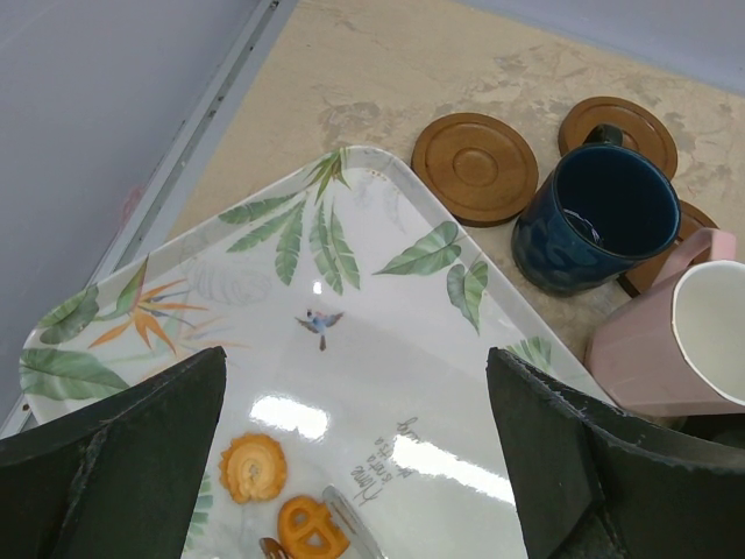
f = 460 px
Suppose the pinkish-white cup and the orange pretzel-shaped biscuit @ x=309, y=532 trade spots. Would the pinkish-white cup then be the one farther left in the image?
yes

If this photo were flipped top-to-bottom, on which side would the pinkish-white cup appear, left or right?
right

